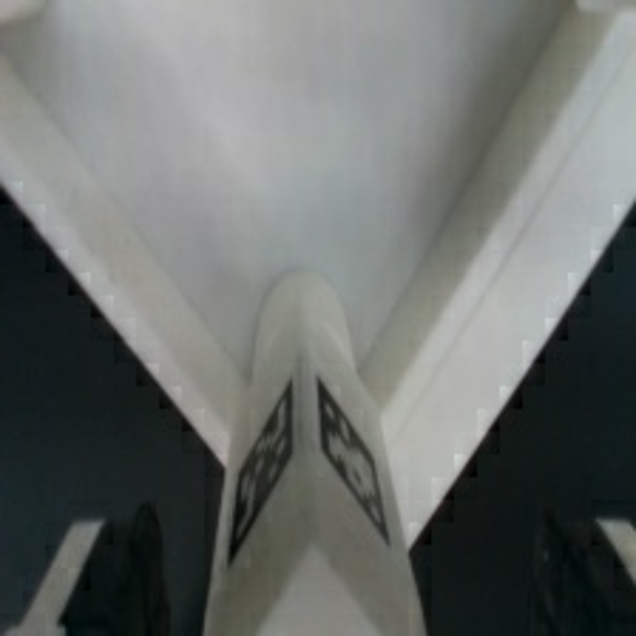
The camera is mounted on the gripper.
[request] Give the 3D distance separating the slab seen at (313, 171) and the point at (237, 560). No need to be exact. Write numbers in words.
[reply] eight centimetres
[request] Distance of the point at (237, 560) from the lens? No need to be exact. Write numbers in words.
[reply] nine centimetres
[request] Tell me the distance from the viewpoint to the point at (461, 557). No need to be exact. Write numbers in words.
[reply] eighteen centimetres
[request] Is it the point at (574, 404) or the slab seen at (313, 171) that's closer to the camera?
[reply] the slab seen at (313, 171)
[request] What is the depth value of the point at (339, 58)? No need to be exact. Write numbers in words.
[reply] fourteen centimetres
